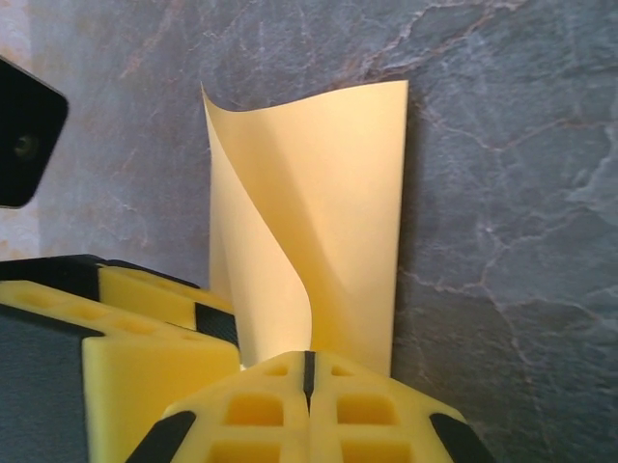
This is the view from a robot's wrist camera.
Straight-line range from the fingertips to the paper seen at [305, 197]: 4.6 centimeters.
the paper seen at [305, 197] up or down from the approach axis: Up.
